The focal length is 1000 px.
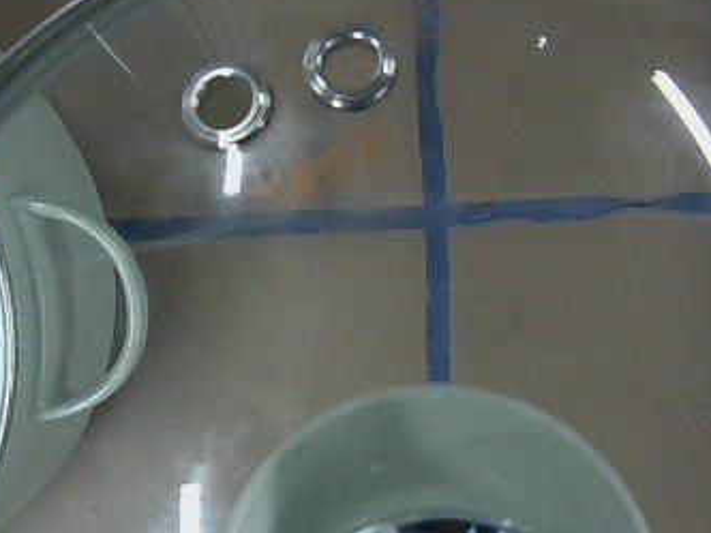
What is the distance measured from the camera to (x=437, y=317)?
43.0 centimetres

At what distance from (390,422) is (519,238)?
10.81 inches

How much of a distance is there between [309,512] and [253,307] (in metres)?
0.282

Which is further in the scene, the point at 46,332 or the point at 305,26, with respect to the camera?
the point at 305,26

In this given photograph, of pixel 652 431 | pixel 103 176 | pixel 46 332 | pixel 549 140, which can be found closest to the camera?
pixel 46 332

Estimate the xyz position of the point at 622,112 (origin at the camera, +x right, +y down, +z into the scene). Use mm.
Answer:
(101, -59, 379)

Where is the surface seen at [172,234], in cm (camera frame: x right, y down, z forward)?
(-7.7, -1.3, 41.7)

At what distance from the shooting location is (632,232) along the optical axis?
41.5cm

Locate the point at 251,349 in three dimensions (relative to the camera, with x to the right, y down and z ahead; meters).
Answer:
(-0.045, 0.036, 0.432)

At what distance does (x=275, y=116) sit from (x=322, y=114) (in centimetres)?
2.1

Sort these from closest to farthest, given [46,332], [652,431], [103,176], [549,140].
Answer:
[46,332], [103,176], [549,140], [652,431]

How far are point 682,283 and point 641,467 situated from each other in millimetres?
81

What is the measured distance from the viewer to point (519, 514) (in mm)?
145

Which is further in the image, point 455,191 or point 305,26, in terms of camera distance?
point 455,191

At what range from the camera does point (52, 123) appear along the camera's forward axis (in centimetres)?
34.2

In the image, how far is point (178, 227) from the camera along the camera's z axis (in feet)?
1.357

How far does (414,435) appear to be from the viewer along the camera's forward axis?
0.499 ft

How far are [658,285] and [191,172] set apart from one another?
199 millimetres

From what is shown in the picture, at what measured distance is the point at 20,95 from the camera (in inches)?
7.49

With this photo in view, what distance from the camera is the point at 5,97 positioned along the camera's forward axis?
0.189 m

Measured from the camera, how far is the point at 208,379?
435mm

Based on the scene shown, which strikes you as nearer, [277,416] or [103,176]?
[103,176]

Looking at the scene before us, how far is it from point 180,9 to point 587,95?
8.79 inches
